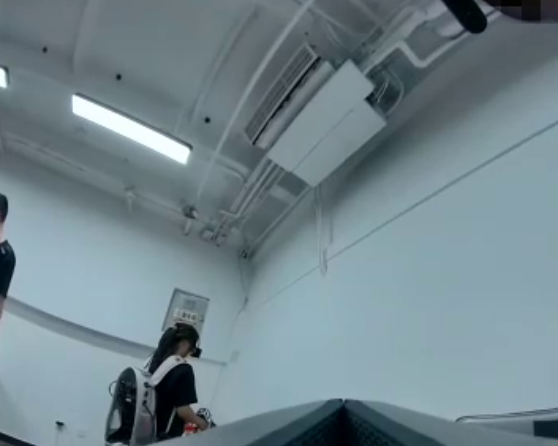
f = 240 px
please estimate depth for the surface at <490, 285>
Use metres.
About 0.67 metres
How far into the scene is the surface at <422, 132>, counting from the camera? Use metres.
About 1.58 metres
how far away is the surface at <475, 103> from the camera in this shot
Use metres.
About 1.23 metres
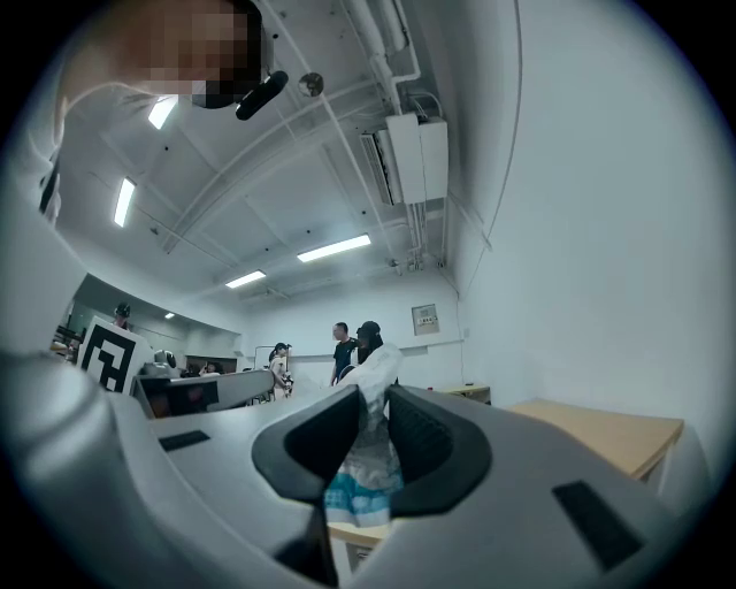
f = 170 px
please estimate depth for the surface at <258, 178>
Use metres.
About 1.79 metres
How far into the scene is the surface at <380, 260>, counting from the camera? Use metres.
About 3.38 metres
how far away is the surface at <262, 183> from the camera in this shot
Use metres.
About 1.99 metres
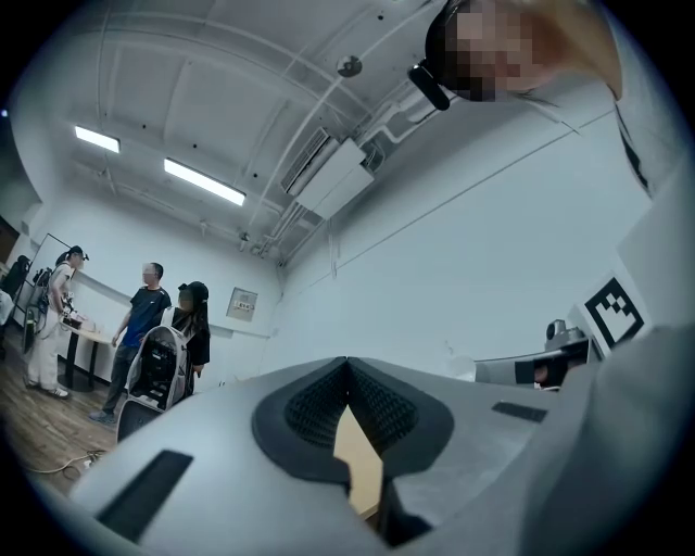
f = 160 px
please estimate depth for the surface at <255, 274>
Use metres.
About 3.01 metres
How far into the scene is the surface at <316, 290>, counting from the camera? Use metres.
About 2.14 metres
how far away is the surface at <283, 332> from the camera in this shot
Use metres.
About 2.48 metres
